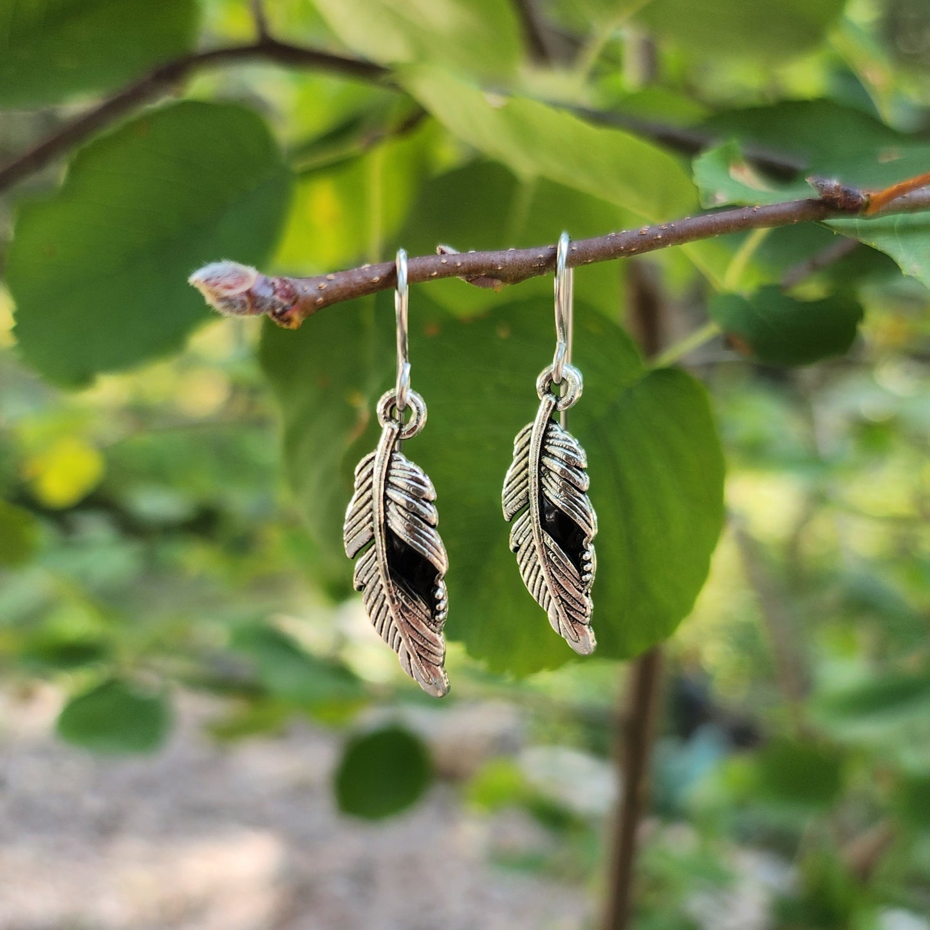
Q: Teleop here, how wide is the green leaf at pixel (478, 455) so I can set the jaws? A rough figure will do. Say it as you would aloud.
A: five centimetres
